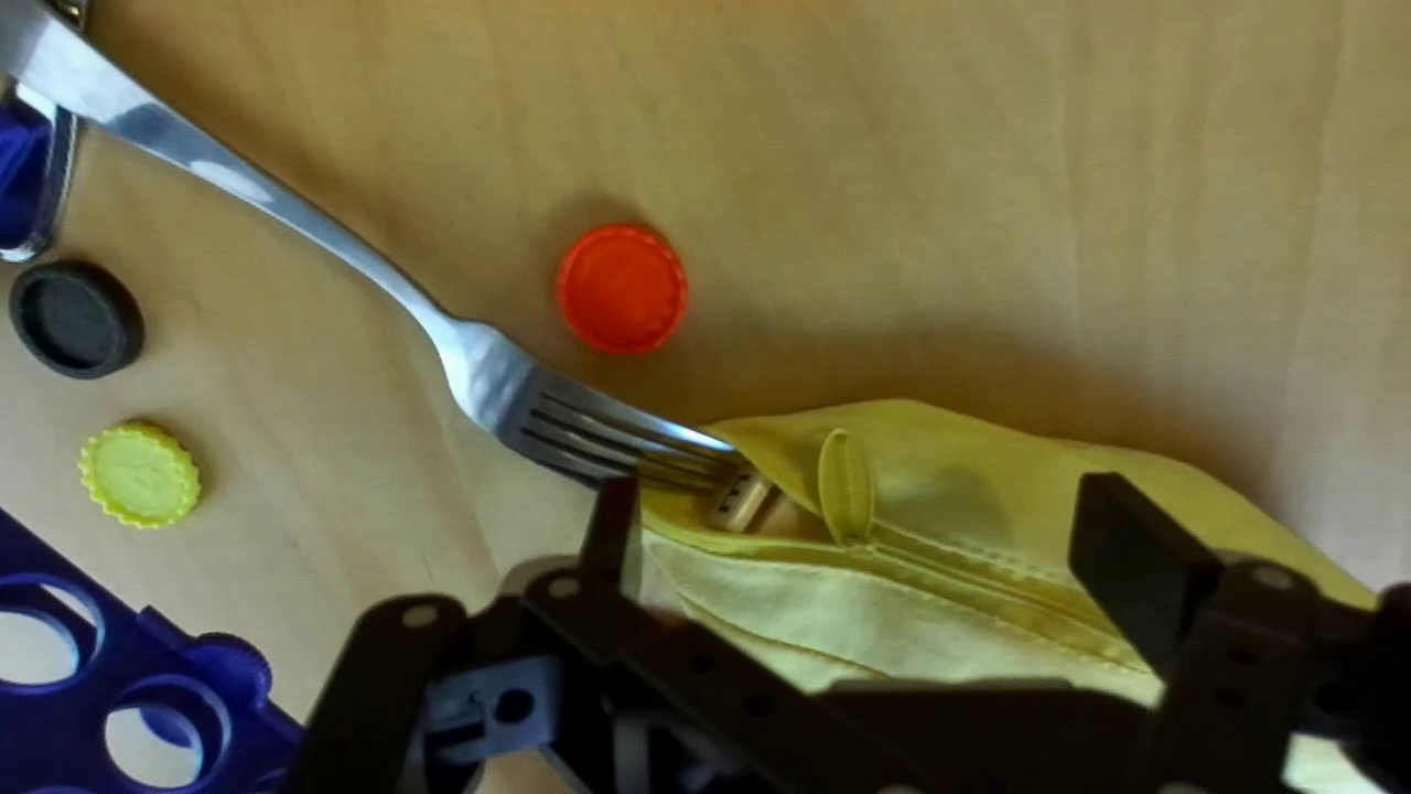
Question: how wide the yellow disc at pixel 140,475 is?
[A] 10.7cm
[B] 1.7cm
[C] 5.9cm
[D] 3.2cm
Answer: D

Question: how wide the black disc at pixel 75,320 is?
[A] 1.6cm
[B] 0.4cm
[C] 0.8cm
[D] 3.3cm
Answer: D

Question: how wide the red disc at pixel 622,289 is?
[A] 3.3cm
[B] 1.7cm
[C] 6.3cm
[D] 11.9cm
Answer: A

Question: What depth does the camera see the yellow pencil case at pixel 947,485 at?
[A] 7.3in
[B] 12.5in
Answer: A

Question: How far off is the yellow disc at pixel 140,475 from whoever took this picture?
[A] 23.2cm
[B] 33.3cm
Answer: A

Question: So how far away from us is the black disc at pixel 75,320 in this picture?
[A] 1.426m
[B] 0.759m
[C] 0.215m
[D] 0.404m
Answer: C

